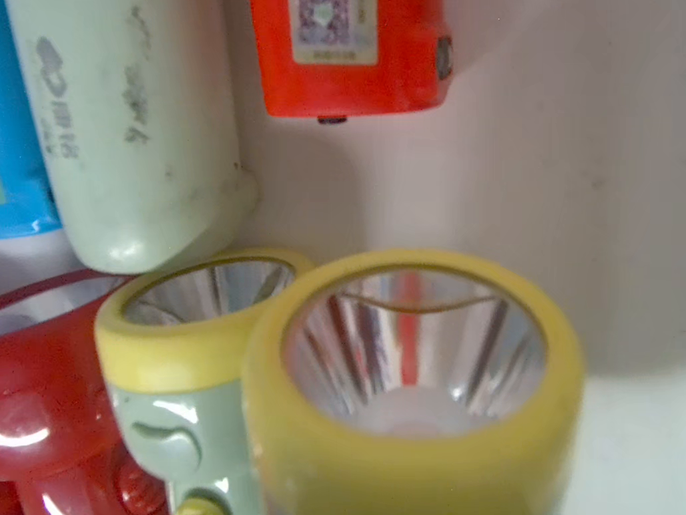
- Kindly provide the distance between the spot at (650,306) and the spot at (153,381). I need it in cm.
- 10.4cm
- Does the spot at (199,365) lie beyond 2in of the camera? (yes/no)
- yes
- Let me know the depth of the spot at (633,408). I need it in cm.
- 10.3cm
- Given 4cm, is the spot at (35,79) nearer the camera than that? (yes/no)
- no
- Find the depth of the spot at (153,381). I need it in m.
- 0.090m
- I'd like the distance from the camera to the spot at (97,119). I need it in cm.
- 8.7cm
